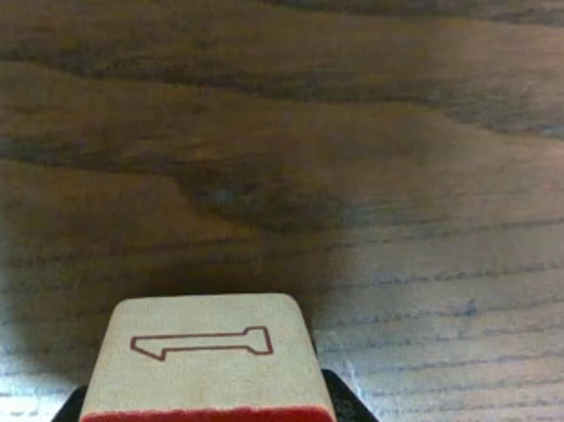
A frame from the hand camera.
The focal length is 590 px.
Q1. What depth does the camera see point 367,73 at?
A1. 95 millimetres

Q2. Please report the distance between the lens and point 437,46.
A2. 96 millimetres

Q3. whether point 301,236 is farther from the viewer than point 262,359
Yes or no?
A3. yes

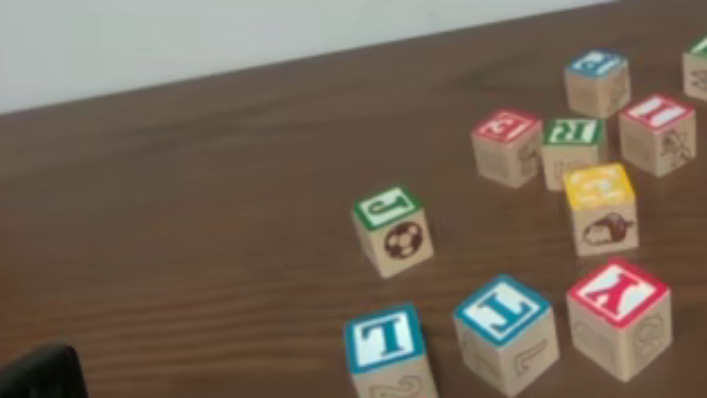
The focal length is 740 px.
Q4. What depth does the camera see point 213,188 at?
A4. 498 millimetres

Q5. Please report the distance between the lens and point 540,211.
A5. 386 millimetres

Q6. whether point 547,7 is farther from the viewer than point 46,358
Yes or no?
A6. yes

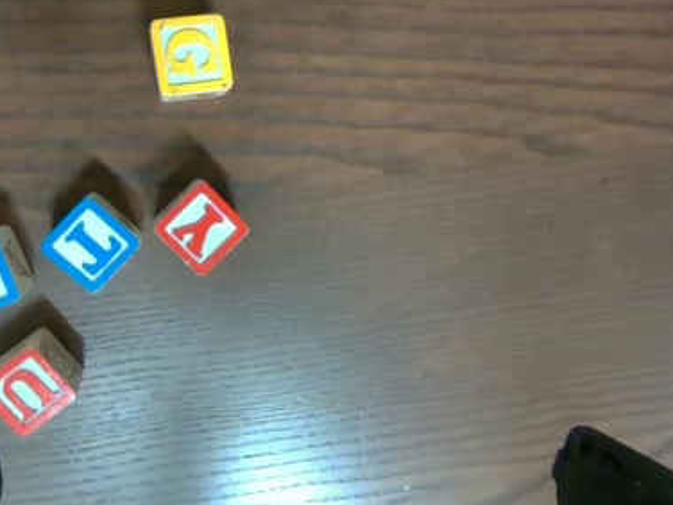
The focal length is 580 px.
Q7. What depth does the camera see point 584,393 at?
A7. 357 millimetres

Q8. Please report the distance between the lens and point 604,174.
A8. 336 millimetres

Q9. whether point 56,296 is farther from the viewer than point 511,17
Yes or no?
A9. no

